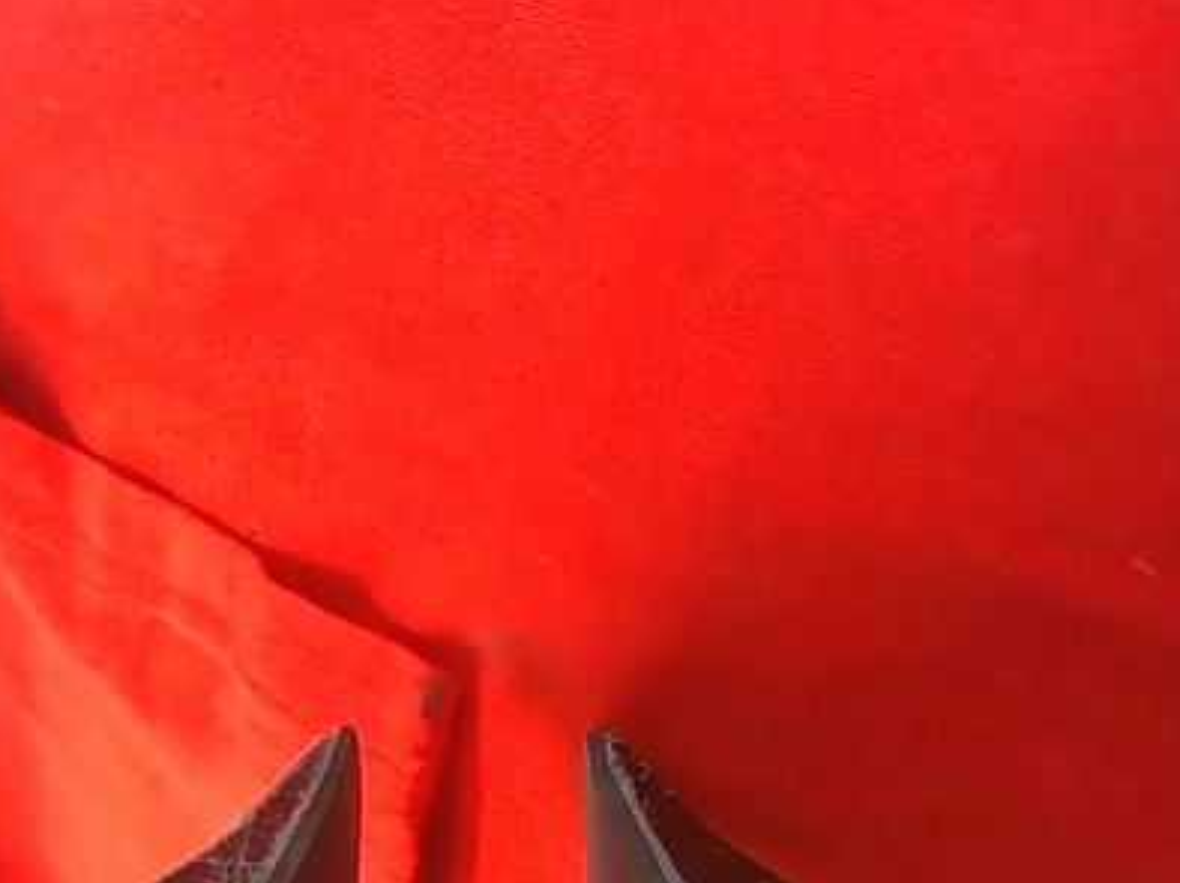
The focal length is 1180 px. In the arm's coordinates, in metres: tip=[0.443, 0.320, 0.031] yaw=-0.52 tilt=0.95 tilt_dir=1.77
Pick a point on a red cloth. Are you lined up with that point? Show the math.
Red cloth: pixel (840, 342)
Spot straight below the gripper: (536, 740)
Offset right in the image ~ 0.043 m
Offset up in the image ~ 0.052 m
Image right, in the arm's axes = (cos(yaw), sin(yaw)) = (cos(-0.52), sin(-0.52)) = (0.868, -0.497)
Image up, in the arm's axes = (-sin(yaw), cos(yaw)) = (0.497, 0.868)
Move = offset right * image right + offset up * image up = 0.043 * (0.868, -0.497) + 0.052 * (0.497, 0.868) = (0.063, 0.024) m
New position = tip + move = (0.443, 0.320) + (0.063, 0.024) = (0.506, 0.344) m
Distance to move = sqrt(0.063**2 + 0.024**2) = 0.067 m
Lined up (within 0.02 m)? 0.067 >= 0.02, so no
